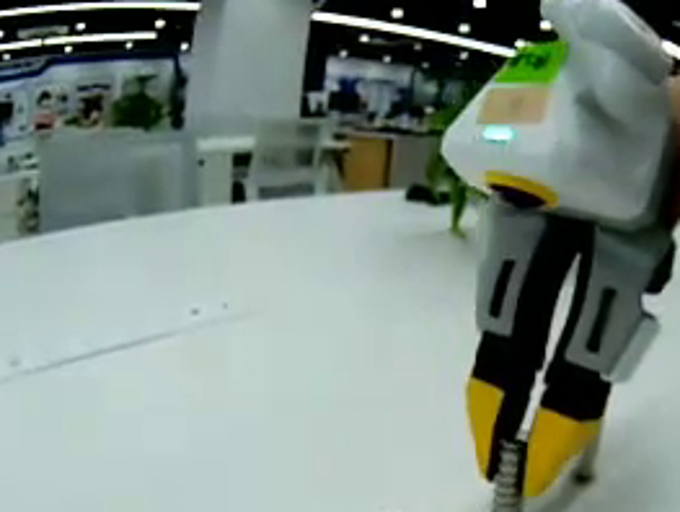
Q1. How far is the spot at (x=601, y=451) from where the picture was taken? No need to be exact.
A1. approx. 31 cm

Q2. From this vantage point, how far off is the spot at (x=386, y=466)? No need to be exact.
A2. approx. 31 cm

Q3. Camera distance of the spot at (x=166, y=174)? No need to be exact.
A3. approx. 146 cm

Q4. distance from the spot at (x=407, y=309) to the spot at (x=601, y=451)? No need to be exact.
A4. approx. 29 cm

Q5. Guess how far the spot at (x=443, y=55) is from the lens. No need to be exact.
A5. approx. 620 cm

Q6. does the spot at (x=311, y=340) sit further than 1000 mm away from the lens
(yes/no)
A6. no

